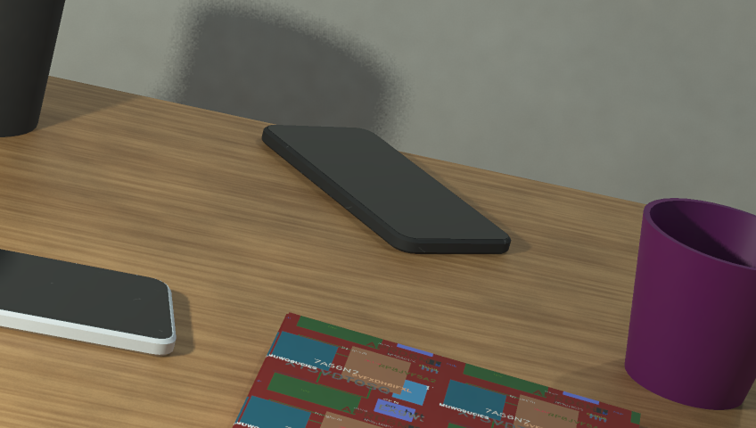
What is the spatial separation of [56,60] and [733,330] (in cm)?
66.9

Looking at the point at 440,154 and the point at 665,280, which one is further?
the point at 440,154

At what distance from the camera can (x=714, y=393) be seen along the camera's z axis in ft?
4.23

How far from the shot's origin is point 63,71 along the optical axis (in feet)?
5.94

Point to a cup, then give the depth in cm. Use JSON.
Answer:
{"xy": [694, 304], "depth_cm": 126.7}

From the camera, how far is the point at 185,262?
1300mm

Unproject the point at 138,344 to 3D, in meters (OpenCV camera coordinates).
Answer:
(-0.102, 0.055, 1.187)

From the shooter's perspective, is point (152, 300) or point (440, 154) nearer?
point (152, 300)

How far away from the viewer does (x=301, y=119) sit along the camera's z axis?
183.5 cm

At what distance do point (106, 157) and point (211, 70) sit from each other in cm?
41.9

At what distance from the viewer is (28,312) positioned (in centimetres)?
118.0

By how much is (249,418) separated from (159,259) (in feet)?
0.63

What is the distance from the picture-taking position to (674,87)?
72.64 inches

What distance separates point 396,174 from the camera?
1467 millimetres

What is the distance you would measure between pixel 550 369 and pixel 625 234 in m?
0.22

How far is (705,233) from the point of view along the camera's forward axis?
133.1 cm

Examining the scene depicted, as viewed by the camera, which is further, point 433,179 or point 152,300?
point 433,179

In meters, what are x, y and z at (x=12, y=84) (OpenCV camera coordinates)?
(-0.181, -0.064, 1.384)
